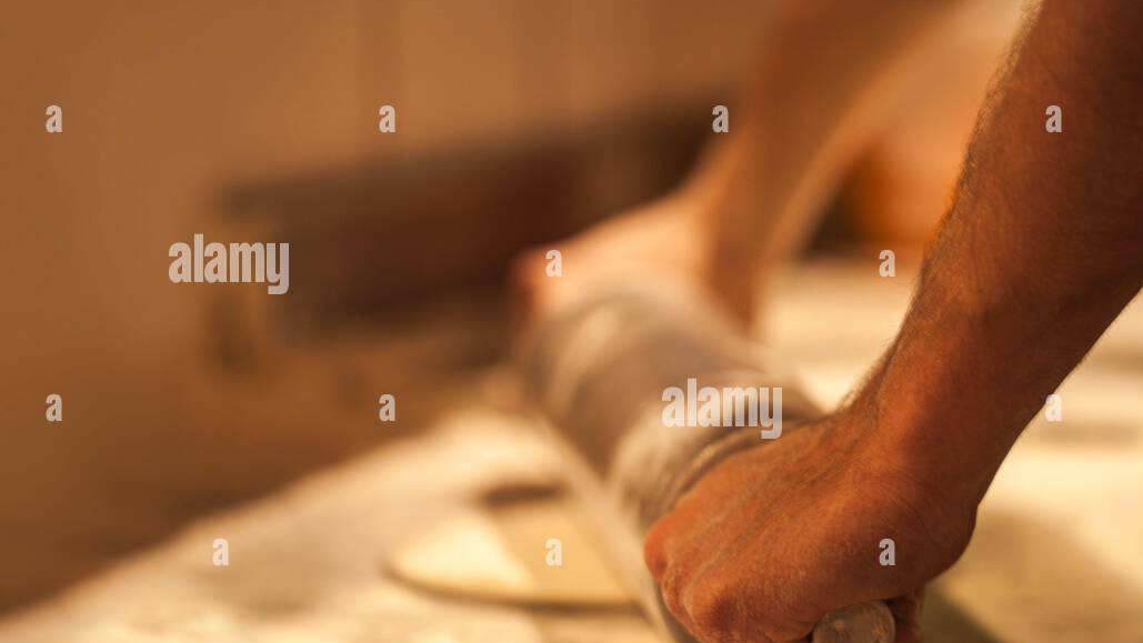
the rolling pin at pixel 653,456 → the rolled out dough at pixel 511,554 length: 0.14 m.
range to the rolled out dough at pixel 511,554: 1.12 m.
